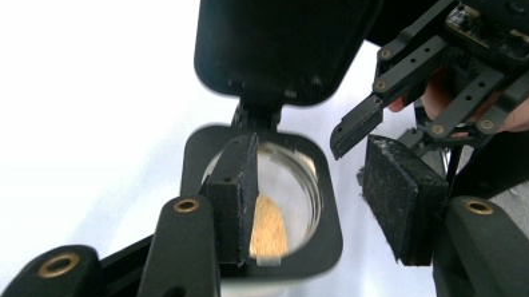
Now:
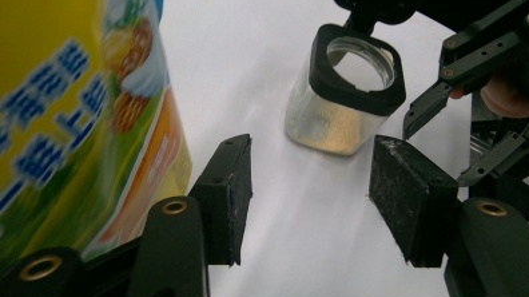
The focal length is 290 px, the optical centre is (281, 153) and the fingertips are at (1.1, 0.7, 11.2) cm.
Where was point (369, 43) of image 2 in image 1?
[277, 146]
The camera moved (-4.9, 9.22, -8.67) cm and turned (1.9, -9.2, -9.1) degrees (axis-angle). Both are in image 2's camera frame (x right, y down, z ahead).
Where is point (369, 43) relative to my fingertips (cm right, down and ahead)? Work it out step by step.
In image 1: (277, 146)
Lens distortion: small
Without the rotation = (277, 146) rotated by (-1.9, 9.2, 9.1) degrees = (324, 159)
Disparity in y = 159 − 43 = 116 px
Pixels from centre = 159 − 153 = 6 px
Depth = (focal length × move down − pixels from centre × move ahead) / disparity = (290 × 9.22 − 6 × (-8.67)) / 116 = (2673.8 − (-52.02)) / 116 = 2725.82 / 116 = 23.5 cm
Right of the camera = (x − centre x) × depth / focal length = (369 − 281) × 23.5 / 290 = 7.1 cm
Down from the camera = (y − centre y) × depth / focal length = (43 − 153) × 23.5 / 290 = -8.9 cm
Offset = (right, down, depth) − fingertips = (7.1, -8.9, 23.5) − (1.1, 0.7, 11.2) = (6.0, -9.6, 12.3) cm
Would the fingertips close on that exact spot? no
